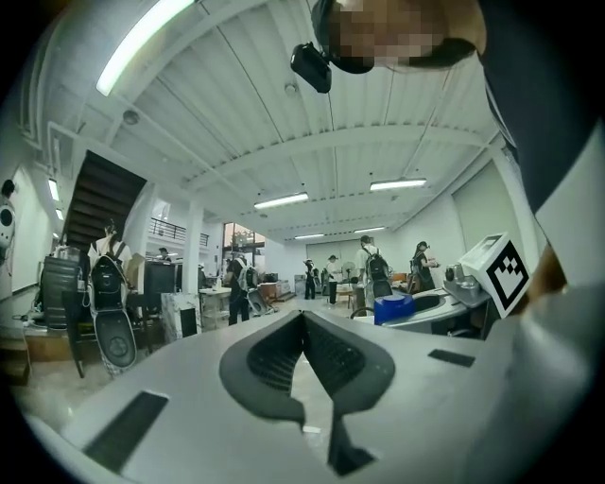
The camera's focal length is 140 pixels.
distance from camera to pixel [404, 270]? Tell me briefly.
Close to 561 centimetres.
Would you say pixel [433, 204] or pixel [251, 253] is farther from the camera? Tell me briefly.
Pixel [251, 253] is farther.
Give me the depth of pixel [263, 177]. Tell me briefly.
Estimated at 272 centimetres.
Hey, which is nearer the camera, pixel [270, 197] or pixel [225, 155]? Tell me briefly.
Pixel [225, 155] is nearer the lens.
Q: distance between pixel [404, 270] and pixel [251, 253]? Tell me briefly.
The distance is about 726 centimetres.
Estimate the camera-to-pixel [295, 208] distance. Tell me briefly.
422 centimetres or so.
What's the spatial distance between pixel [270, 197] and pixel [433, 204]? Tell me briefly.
Best guess: 498 centimetres.
